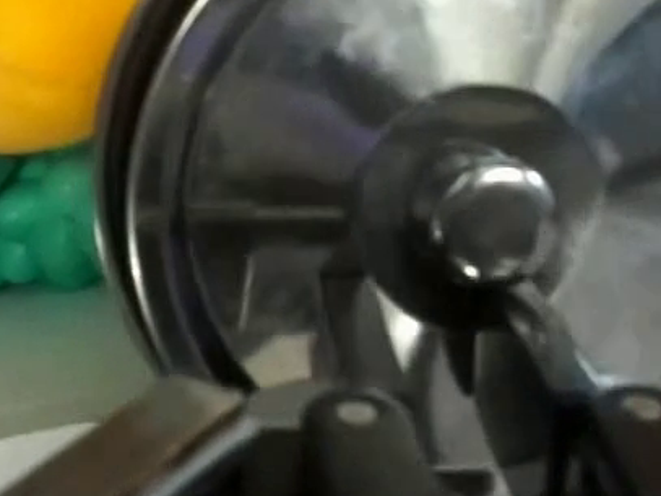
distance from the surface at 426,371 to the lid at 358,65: 4.2cm
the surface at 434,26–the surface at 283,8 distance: 2.0cm
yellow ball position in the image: 26,2
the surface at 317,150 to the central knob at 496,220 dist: 2.6cm
